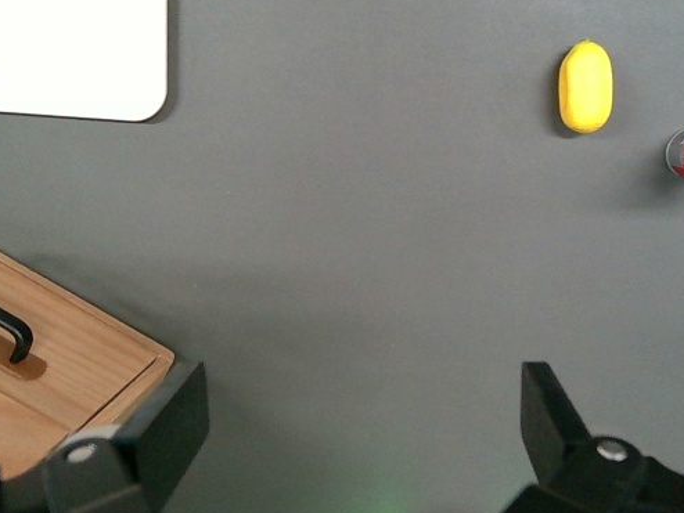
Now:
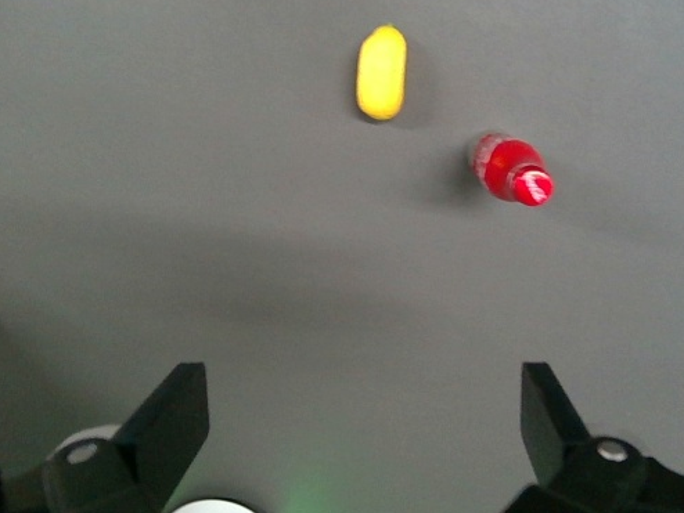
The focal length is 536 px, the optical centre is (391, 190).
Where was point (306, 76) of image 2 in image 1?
[501, 101]
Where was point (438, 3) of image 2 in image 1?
[623, 12]
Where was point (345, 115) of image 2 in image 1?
[543, 133]
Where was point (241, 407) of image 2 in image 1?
[462, 435]
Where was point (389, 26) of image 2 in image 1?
[588, 42]
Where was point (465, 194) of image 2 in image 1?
[668, 194]
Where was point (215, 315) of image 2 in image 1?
[429, 347]
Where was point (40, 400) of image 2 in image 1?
[263, 452]
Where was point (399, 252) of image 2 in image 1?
[607, 260]
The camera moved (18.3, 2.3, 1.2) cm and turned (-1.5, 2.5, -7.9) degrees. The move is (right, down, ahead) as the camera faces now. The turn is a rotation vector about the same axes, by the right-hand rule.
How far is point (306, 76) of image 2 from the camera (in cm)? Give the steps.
Match in image 1: (501, 101)
Lens distortion: small
Without the rotation = (501, 101) rotated by (1.5, -2.5, 7.9) degrees = (489, 102)
Disparity in x = 489 - 306 = 183 px
Pixels from centre = 489 - 391 = 98 px
Depth = (focal length · move right - pixels from centre · move ahead) / disparity = (536 · 18.3 - 98 · 1.2) / 183 = (9808.8 - 117.6) / 183 = 9691.2 / 183 = 53.0 cm
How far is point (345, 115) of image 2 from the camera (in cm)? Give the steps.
Match in image 1: (543, 133)
Lens distortion: small
Without the rotation = (543, 133) rotated by (1.5, -2.5, 7.9) degrees = (526, 139)
Disparity in x = 526 - 345 = 181 px
Pixels from centre = 526 - 391 = 135 px
Depth = (focal length · move right - pixels from centre · move ahead) / disparity = (536 · 18.3 - 135 · 1.2) / 181 = (9808.8 - 162) / 181 = 9646.8 / 181 = 53.3 cm
